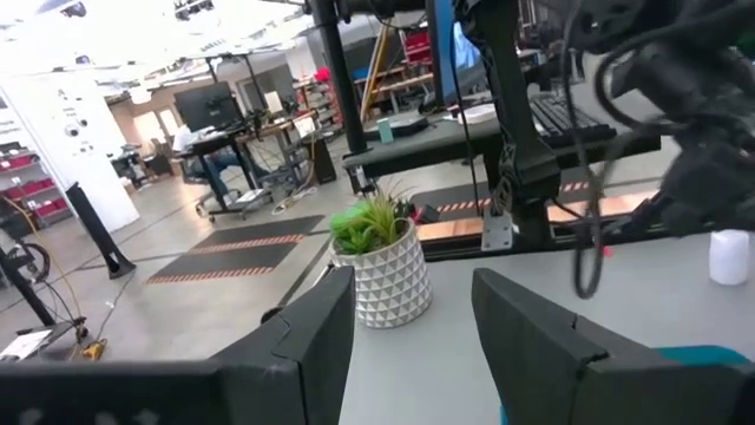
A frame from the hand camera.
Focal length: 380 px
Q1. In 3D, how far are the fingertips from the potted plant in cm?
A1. 41.1 cm

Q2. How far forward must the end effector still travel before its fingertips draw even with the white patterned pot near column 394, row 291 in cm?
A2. 35.5 cm

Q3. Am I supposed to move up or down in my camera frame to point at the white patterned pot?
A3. down

